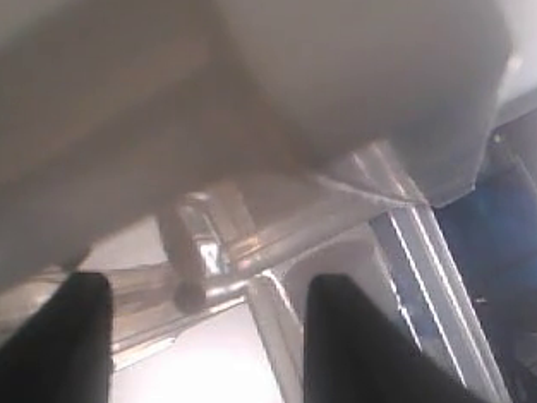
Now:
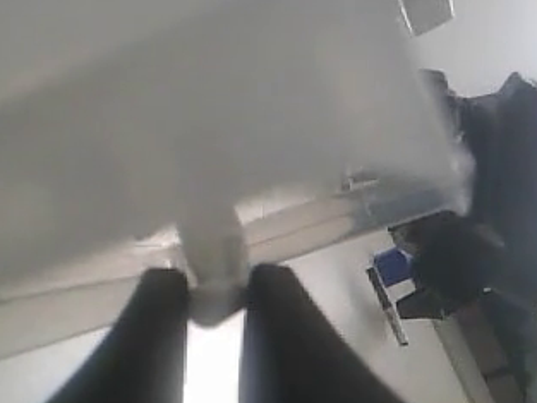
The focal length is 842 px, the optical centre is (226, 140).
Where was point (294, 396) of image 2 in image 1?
on the gripper
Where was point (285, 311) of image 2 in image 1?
on the gripper
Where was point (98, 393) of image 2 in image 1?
on the gripper
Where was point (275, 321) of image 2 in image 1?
on the gripper
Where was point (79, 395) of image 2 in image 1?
on the gripper
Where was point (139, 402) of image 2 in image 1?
on the gripper
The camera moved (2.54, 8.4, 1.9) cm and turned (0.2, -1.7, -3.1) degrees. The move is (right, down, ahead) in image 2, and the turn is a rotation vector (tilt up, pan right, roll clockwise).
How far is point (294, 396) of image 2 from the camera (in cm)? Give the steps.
Same point in image 1: it moves with the camera, so can't triangulate
Depth by eye ≈ 8.3 cm
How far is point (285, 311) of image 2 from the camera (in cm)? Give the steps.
Same point in image 1: it moves with the camera, so can't triangulate
Depth by eye ≈ 10.3 cm
